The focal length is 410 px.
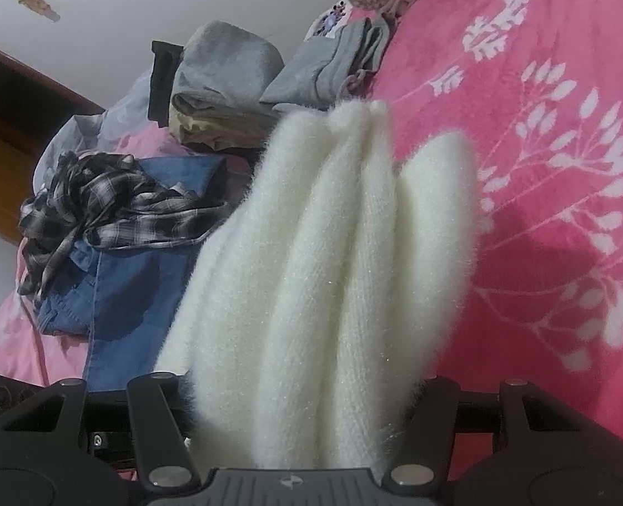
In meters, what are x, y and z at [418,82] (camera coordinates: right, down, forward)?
(0.110, -0.173, 0.385)

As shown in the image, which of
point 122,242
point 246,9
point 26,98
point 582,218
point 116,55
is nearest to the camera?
point 582,218

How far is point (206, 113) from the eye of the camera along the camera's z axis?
59.3 centimetres

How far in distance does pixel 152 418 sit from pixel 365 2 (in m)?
0.616

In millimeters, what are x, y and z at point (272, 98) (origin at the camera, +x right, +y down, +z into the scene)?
(-50, -205, 521)

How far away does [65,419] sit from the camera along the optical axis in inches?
2.56

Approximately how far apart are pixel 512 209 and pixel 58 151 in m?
0.956

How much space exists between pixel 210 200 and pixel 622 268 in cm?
53.7

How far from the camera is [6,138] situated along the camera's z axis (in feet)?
7.280

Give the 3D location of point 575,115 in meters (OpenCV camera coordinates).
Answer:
(0.165, -0.085, 0.208)

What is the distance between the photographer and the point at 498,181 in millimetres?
244

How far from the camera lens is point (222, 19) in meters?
1.524

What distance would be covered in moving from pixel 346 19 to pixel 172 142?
42.6 cm

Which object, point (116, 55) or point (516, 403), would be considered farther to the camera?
point (116, 55)

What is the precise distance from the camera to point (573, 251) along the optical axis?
0.590 ft

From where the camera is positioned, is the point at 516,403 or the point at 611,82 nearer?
the point at 516,403

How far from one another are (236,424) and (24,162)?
2993 millimetres

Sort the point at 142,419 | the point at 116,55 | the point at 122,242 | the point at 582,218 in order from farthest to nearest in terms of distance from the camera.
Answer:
the point at 116,55
the point at 122,242
the point at 582,218
the point at 142,419

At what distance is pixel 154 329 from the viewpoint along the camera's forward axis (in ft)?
1.845

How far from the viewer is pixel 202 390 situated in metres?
0.083

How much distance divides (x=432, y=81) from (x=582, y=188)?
0.713 feet

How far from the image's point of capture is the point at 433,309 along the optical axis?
87 millimetres

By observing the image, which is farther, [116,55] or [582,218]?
[116,55]
